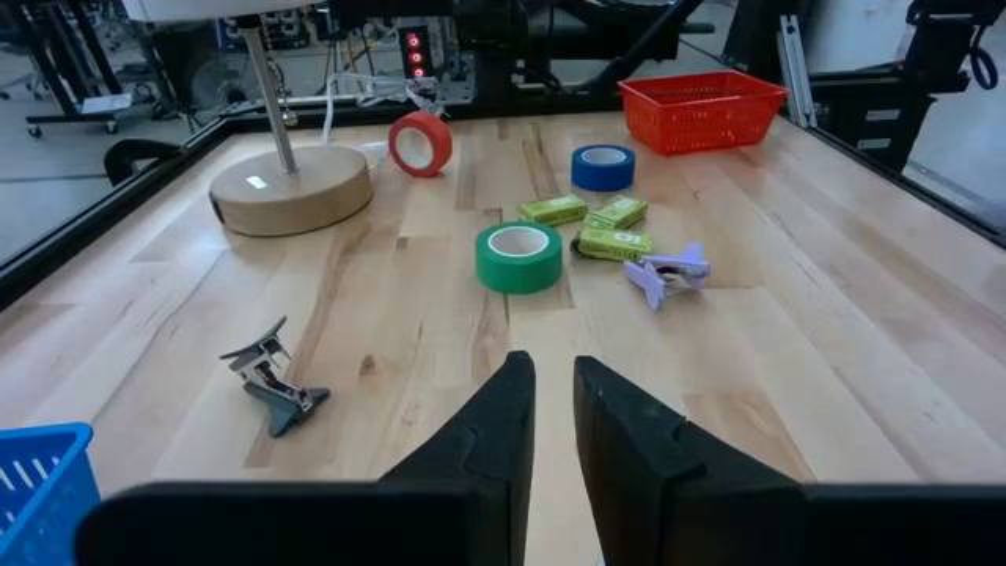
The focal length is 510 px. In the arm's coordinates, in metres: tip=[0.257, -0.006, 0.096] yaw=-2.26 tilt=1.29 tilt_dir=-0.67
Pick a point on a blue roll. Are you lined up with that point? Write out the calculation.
Blue roll: at (601, 169)
Where the gripper would land if lowered vertically: below the image
Offset right in the image ≈ 0.077 m
Offset up in the image ≈ 0.413 m
Image right, in the arm's axes = (cos(yaw), sin(yaw)) = (cos(-2.26), sin(-2.26)) = (-0.636, -0.772)
Image up, in the arm's axes = (-sin(yaw), cos(yaw)) = (0.772, -0.636)
Move = offset right × image right + offset up × image up = 0.077 × (-0.636, -0.772) + 0.413 × (0.772, -0.636) = (0.270, -0.322) m
Target = tip + move = (0.257, -0.006) + (0.270, -0.322) = (0.527, -0.328) m
Length of the move = √(0.270² + (-0.322)²) = 0.420 m
Lined up (within 0.02 m)? 0.420 ≥ 0.02, so no
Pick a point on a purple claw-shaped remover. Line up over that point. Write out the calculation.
Purple claw-shaped remover: at (660, 269)
Where the gripper would land if lowered vertically: below the image
Offset right in the image ≈ 0.100 m
Offset up in the image ≈ 0.247 m
Image right, in the arm's axes = (cos(yaw), sin(yaw)) = (cos(-2.26), sin(-2.26)) = (-0.636, -0.772)
Image up, in the arm's axes = (-sin(yaw), cos(yaw)) = (0.772, -0.636)
Move = offset right × image right + offset up × image up = 0.100 × (-0.636, -0.772) + 0.247 × (0.772, -0.636) = (0.127, -0.234) m
Target = tip + move = (0.257, -0.006) + (0.127, -0.234) = (0.384, -0.240) m
Length of the move = √(0.127² + (-0.234)²) = 0.266 m
Already lined up (within 0.02 m)? 0.266 ≥ 0.02, so no
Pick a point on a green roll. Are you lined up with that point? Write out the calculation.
Green roll: at (519, 255)
Where the gripper would land if lowered vertically: below the image
Offset right in the image ≈ -0.008 m
Offset up in the image ≈ 0.251 m
Image right, in the arm's axes = (cos(yaw), sin(yaw)) = (cos(-2.26), sin(-2.26)) = (-0.636, -0.772)
Image up, in the arm's axes = (-sin(yaw), cos(yaw)) = (0.772, -0.636)
Move = offset right × image right + offset up × image up = -0.008 × (-0.636, -0.772) + 0.251 × (0.772, -0.636) = (0.199, -0.153) m
Target = tip + move = (0.257, -0.006) + (0.199, -0.153) = (0.456, -0.159) m
Length of the move = √(0.199² + (-0.153)²) = 0.251 m
Lined up (within 0.02 m)? 0.251 ≥ 0.02, so no
